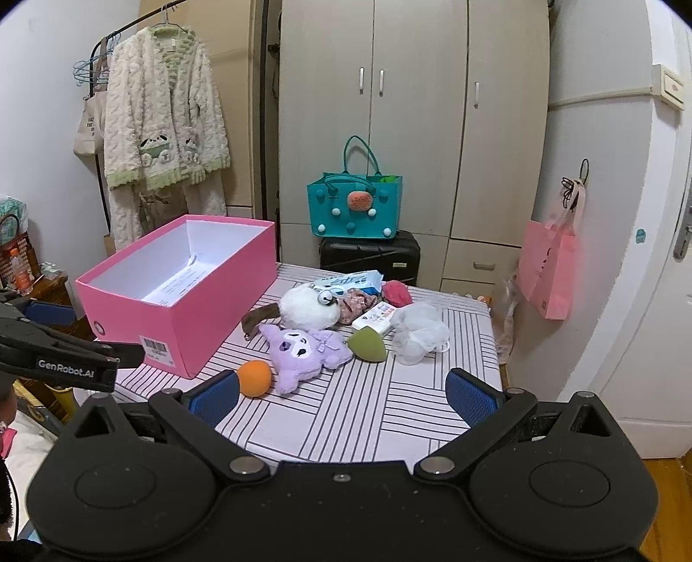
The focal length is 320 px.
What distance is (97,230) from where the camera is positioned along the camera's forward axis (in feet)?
4.213

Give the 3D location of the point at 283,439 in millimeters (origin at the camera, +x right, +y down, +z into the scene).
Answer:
(-57, 140, 302)

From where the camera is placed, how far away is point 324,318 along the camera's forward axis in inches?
16.38

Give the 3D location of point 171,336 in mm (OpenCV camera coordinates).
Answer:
(-185, 40, 318)

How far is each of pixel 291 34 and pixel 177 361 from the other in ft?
3.933

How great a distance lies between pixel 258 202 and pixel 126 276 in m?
1.050

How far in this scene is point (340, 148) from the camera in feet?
3.642

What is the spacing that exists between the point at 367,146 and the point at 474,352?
89.4cm

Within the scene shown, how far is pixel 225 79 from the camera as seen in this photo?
1.077 m

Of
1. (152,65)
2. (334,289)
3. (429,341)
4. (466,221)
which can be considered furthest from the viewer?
(466,221)

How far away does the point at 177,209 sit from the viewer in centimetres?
139.3

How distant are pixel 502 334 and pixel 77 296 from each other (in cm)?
202.1

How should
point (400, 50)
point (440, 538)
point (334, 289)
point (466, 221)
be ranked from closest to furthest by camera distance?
point (440, 538), point (334, 289), point (400, 50), point (466, 221)

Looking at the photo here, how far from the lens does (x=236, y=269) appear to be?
0.431 metres

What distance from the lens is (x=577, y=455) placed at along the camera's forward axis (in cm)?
4.9

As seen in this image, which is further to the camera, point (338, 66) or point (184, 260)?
point (338, 66)

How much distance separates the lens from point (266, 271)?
0.531 metres

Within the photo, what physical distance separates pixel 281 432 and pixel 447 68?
3.991ft

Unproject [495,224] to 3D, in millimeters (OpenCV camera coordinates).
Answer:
(625, -306, 1172)

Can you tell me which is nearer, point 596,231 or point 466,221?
point 596,231

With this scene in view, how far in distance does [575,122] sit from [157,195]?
1782mm

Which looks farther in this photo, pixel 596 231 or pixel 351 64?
pixel 351 64

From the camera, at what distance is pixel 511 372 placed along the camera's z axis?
1.193 m
